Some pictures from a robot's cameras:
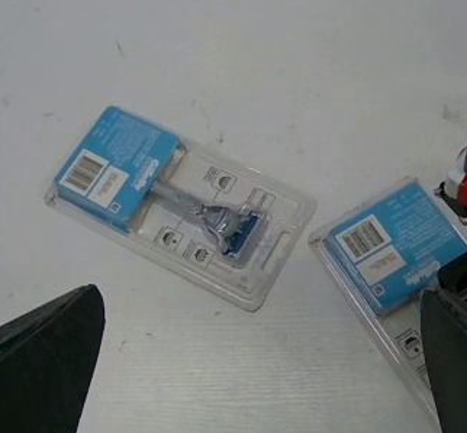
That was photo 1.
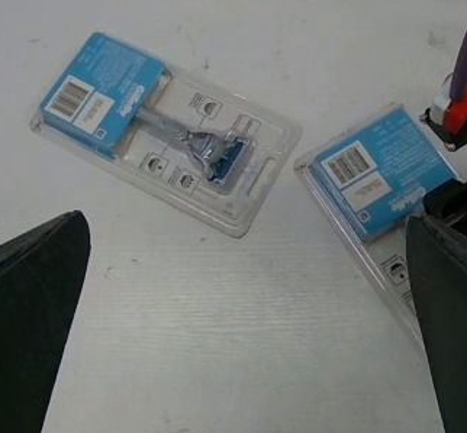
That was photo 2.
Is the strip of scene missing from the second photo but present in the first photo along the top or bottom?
top
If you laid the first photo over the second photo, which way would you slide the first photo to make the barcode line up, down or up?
up
